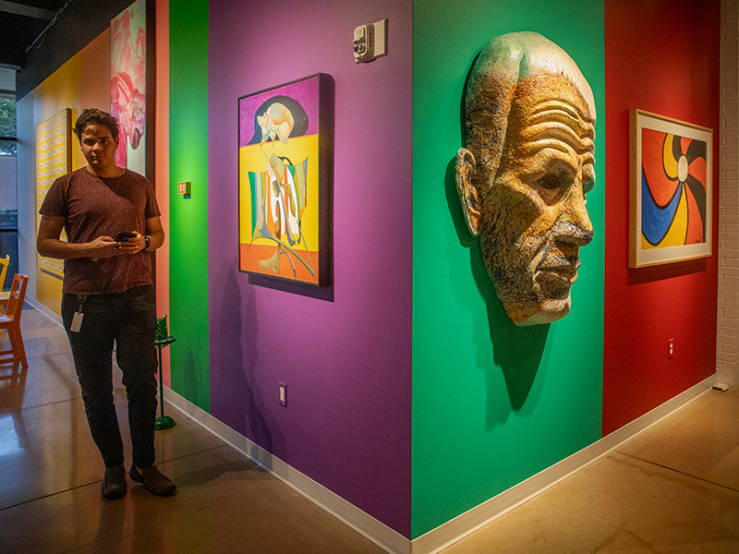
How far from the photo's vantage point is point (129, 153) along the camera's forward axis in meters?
4.14

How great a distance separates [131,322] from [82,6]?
14.7ft

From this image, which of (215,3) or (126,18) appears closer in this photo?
(215,3)

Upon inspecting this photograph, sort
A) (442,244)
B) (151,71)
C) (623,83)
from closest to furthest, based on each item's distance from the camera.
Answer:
(442,244)
(623,83)
(151,71)

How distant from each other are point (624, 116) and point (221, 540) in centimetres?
290

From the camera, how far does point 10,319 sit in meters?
4.53

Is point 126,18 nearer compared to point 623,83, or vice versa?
point 623,83

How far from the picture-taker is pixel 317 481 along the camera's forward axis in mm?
2420

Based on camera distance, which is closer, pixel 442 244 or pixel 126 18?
pixel 442 244

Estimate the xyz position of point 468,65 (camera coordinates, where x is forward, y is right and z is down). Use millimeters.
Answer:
(2084, 378, -806)

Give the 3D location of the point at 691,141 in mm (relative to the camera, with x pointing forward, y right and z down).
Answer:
(3623, 2128, -895)

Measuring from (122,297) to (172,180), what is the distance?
141 centimetres

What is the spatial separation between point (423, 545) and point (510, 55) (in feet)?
6.04

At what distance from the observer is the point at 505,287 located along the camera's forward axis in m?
2.21

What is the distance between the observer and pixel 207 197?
318cm

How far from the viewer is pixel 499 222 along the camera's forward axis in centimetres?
213

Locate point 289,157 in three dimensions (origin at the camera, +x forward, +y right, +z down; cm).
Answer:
(240, -35, -52)

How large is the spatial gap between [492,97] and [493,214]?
433 mm

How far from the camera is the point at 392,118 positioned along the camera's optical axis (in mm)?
1953

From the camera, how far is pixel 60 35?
6117 millimetres

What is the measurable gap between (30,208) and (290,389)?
6.62 metres

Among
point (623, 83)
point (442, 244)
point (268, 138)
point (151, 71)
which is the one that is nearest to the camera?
point (442, 244)

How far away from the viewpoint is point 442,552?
2068mm
